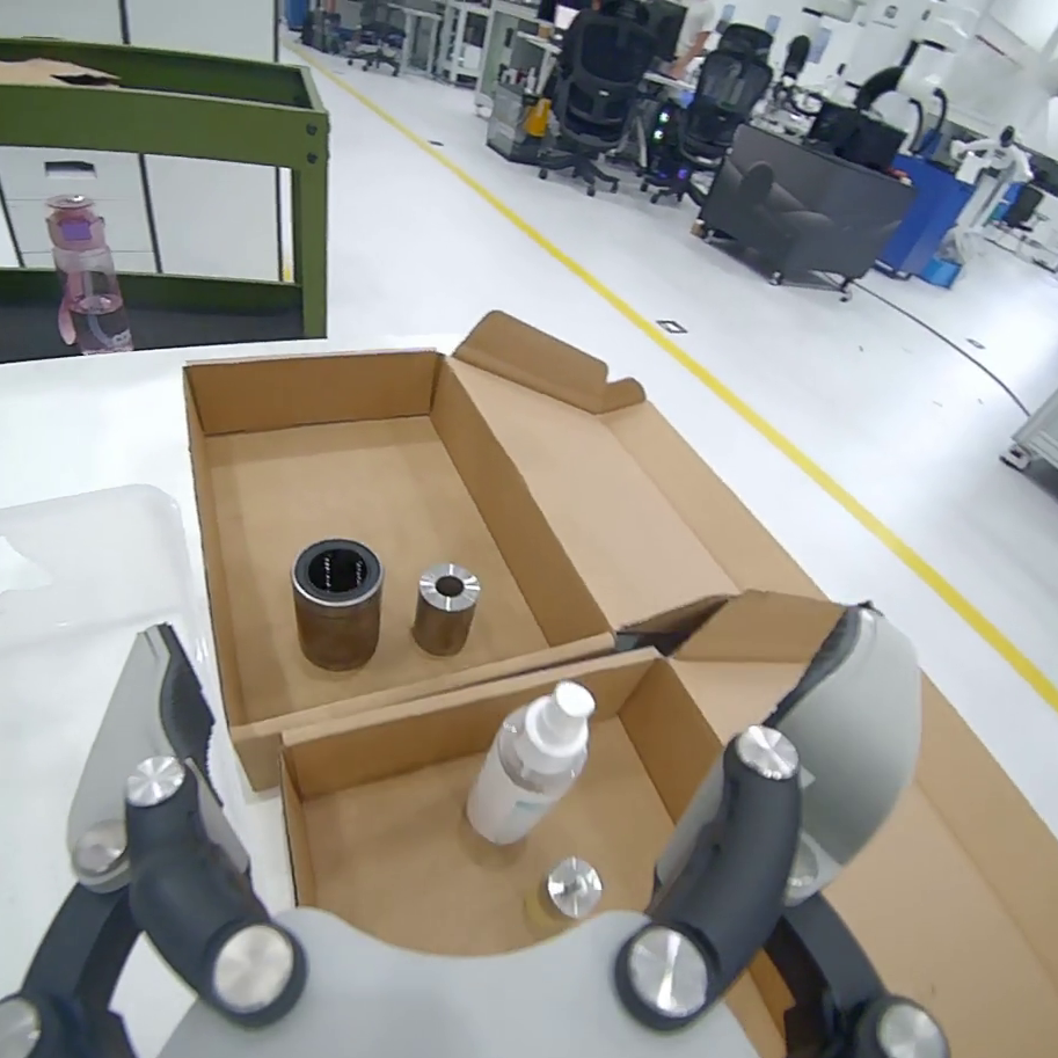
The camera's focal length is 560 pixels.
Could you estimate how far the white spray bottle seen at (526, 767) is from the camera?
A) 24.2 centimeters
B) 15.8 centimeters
A) 24.2 centimeters
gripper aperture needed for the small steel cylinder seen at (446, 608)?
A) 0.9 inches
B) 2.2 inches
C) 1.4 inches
C) 1.4 inches
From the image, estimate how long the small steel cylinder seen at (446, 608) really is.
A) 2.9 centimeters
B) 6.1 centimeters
B) 6.1 centimeters
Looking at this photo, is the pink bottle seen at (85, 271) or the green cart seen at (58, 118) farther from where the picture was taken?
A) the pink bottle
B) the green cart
A) the pink bottle
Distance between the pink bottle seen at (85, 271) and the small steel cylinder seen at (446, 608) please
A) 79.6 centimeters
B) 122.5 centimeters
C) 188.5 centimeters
A) 79.6 centimeters
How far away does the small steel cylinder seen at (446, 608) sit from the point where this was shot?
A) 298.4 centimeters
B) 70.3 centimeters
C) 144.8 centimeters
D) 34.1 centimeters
D) 34.1 centimeters
